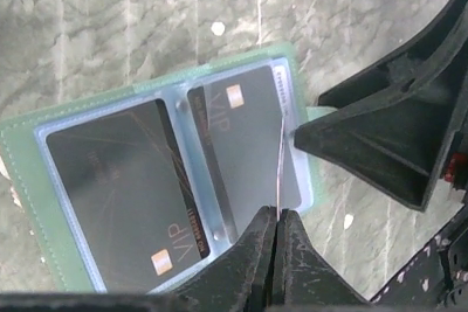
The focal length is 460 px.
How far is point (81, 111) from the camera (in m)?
0.20
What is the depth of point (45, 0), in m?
0.18
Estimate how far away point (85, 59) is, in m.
0.20
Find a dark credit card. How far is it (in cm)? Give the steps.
Position in the image: (119, 163)
Opposite edges: (78, 219), (189, 182)
Size in the image = sqrt((189 - 78)^2 + (219 - 182)^2) = 117 px
Physical size ≈ 5.2 cm
Distance = focal length * physical size / size in the image = 460 * 5.2 / 117 = 20.4 cm
